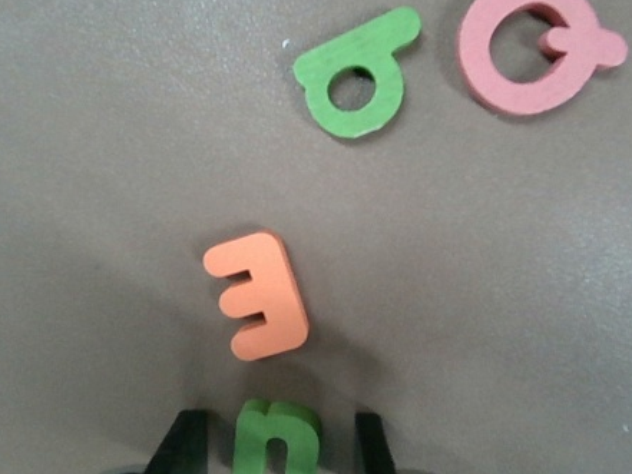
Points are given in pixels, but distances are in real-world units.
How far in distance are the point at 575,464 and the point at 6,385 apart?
0.163 meters

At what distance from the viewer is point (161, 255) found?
0.495ft

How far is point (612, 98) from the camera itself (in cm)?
14.0

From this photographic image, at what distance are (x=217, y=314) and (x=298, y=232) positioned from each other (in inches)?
1.26

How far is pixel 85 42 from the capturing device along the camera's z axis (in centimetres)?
14.5

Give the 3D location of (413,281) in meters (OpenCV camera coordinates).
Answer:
(0.026, 0.012, 0.148)

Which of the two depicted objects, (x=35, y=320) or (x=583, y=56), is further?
(x=35, y=320)

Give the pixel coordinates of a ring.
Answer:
(354, 75)

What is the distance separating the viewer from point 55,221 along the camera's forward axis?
151 mm

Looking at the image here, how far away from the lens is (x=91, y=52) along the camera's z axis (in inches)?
5.72

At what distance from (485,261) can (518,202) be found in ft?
0.057

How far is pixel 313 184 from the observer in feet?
0.481

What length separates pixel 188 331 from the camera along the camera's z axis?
15.3cm

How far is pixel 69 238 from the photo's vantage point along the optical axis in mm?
152

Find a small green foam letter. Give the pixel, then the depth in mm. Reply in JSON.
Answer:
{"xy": [252, 441], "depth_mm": 148}

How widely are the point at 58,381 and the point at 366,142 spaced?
110mm

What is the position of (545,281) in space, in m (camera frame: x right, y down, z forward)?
(0.061, 0.012, 0.146)

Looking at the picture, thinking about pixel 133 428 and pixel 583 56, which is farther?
pixel 133 428

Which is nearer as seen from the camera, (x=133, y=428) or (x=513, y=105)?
(x=513, y=105)
